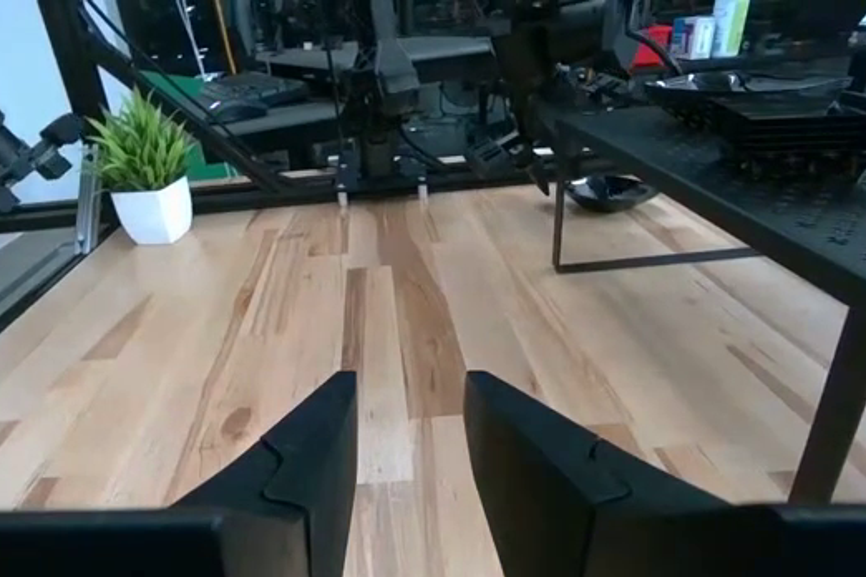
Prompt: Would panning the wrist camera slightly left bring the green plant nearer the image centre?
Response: yes

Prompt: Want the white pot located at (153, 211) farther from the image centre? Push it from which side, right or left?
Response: right

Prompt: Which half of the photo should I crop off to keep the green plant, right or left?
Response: right

